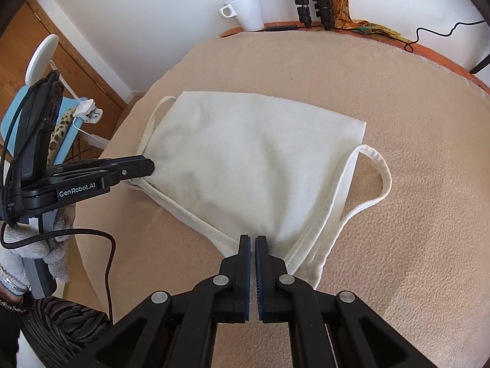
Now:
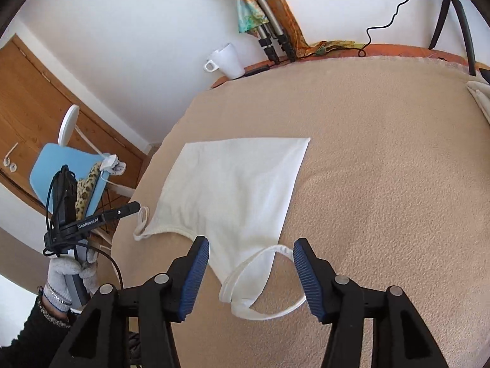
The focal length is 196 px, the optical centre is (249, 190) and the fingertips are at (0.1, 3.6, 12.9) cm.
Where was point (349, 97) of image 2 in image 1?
[403, 90]
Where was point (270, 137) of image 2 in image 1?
[314, 106]
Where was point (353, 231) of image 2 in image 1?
[410, 258]
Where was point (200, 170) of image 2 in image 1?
[205, 127]
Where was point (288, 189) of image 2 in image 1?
[342, 185]
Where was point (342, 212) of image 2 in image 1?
[401, 231]
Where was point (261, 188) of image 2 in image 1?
[306, 174]
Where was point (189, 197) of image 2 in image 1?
[190, 162]
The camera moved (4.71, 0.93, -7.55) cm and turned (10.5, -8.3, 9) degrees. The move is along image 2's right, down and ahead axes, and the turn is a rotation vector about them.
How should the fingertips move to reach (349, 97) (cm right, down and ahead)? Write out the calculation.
Match in image 1: (403, 90)
Lens distortion: too large to triangulate
Depth by eye ≈ 22.4 cm
Right of the camera ≈ 13.8 cm
Down from the camera ≈ -13.0 cm
From the fingertips = (right, down, depth) - fingertips = (13.8, -13.0, 22.4) - (0.1, 3.6, 12.9) = (13.7, -16.6, 9.5) cm
Between the fingers? no
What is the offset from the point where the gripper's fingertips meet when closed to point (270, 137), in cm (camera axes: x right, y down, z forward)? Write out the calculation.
Match in image 1: (314, 106)
Lens distortion: large, but it mostly cancels out here
Without the rotation = (314, 106) rotated by (-10.5, 8.3, -9) degrees = (330, 131)
Disparity in x = 330 - 270 = 60 px
Pixels from centre = 330 - 249 = 81 px
Depth = (focal length · move right - pixels from centre · move ahead) / disparity = (196 · 4.71 - 81 · (-7.55)) / 60 = (923.16 - (-611.55)) / 60 = 1534.71 / 60 = 25.6 cm
Right of the camera ≈ 2.8 cm
Down from the camera ≈ -7.2 cm
From the fingertips = (right, down, depth) - fingertips = (2.8, -7.2, 25.6) - (0.1, 3.6, 12.9) = (2.7, -10.8, 12.7) cm
Between the fingers? no
